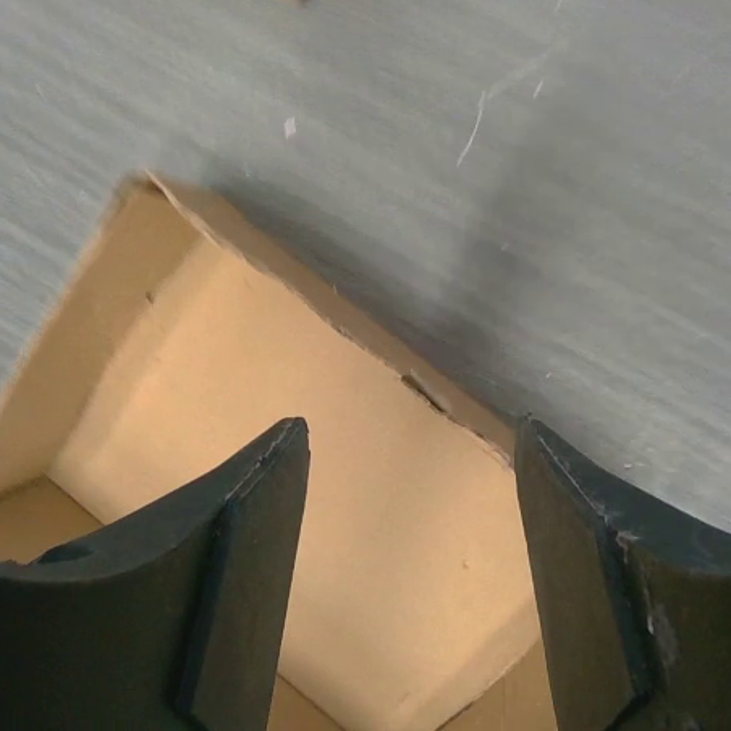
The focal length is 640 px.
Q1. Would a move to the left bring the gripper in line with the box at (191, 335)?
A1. Yes

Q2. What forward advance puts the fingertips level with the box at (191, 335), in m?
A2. 0.127 metres

